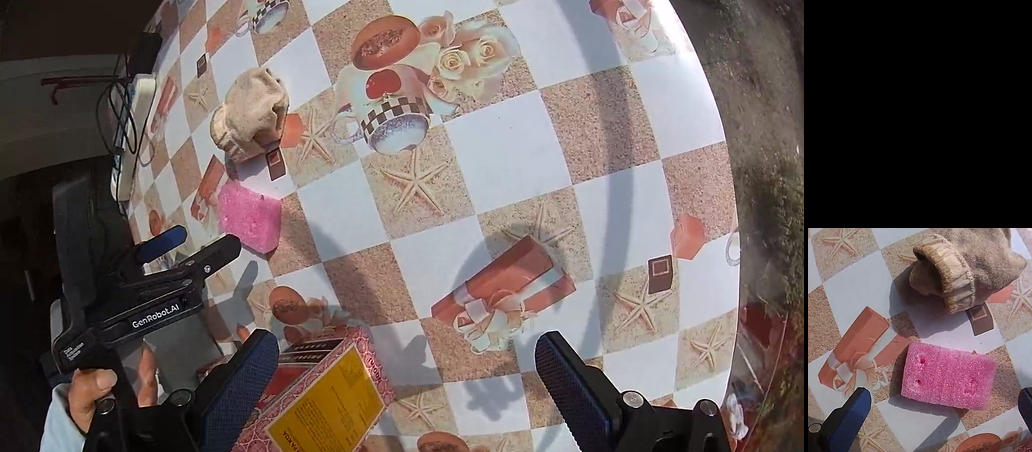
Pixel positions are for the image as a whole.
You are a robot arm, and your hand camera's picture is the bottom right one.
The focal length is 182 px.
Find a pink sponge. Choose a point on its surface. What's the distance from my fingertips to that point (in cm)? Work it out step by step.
Where the fingertips would meet: pixel (943, 385), depth ≈ 13.1 cm
Pink sponge: pixel (948, 374), depth ≈ 13.2 cm
Forward = object depth − fingertip depth = 13.2 − 13.1 = 0.1 cm
Right of the fingertips ≈ 0.4 cm
Down from the fingertips ≈ -0.8 cm
Straight-line distance = √(forward² + right² + down²) = √(0.1² + 0.4² + (-0.8)²) = 0.9 cm
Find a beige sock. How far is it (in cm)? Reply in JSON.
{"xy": [963, 269], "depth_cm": 10.7}
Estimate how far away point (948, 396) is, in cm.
13.2
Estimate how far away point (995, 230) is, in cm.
11.2
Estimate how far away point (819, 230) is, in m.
0.135
